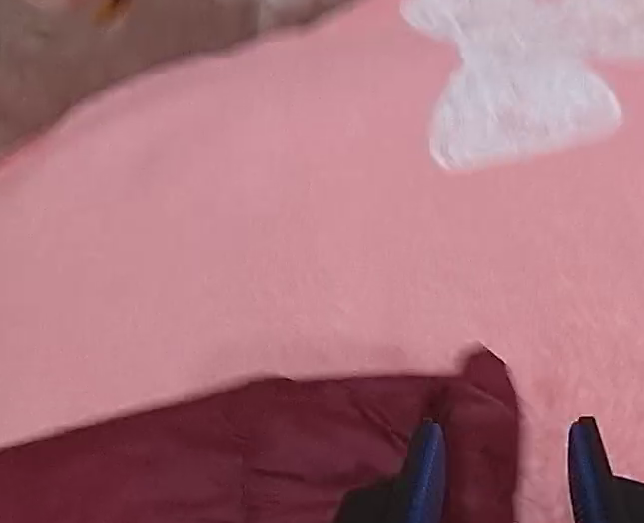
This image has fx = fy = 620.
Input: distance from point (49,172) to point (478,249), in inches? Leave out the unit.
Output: 15.6
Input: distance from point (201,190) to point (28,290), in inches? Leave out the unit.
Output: 5.9
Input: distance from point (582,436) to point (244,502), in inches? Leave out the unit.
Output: 5.5
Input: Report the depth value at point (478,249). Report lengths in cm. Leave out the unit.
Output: 26.1
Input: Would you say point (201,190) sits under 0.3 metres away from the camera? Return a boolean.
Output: false
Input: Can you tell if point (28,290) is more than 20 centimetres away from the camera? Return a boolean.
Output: true
